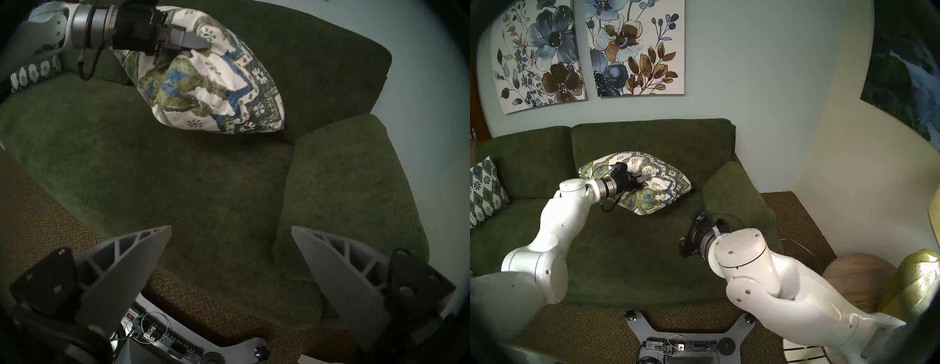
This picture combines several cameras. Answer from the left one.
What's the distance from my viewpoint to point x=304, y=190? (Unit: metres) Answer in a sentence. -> Its depth is about 0.403 metres.
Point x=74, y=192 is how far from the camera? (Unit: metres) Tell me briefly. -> 0.444 metres from the camera.
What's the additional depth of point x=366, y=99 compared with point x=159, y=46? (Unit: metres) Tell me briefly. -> Estimated 0.274 metres.
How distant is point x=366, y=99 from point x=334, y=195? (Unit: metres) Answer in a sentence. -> It comes to 0.440 metres.
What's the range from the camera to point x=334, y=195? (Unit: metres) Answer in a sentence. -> It's 0.346 metres away.
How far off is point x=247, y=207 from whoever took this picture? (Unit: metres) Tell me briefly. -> Close to 0.480 metres.
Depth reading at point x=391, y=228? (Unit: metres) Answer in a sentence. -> Point x=391, y=228 sits about 0.247 metres away.
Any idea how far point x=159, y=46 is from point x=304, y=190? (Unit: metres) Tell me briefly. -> Around 0.402 metres.
